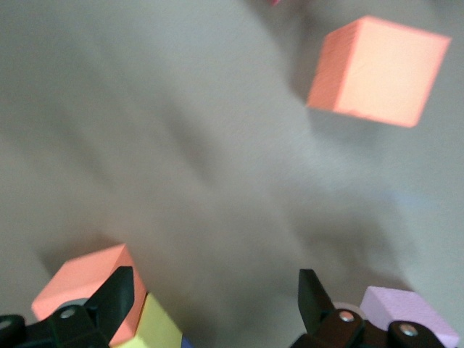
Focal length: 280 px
Which way could the yellow block at (156, 330) slide in the image and risk hitting the orange block at (379, 64), right or left? -> Right
If the image is covered over from the top downward, is the yellow block at (156, 330) hidden before the orange block at (379, 64)? -> No
If this photo were rotated 90 degrees clockwise, would the orange block at (379, 64) end up below or above the yellow block at (156, 330)? -> Below
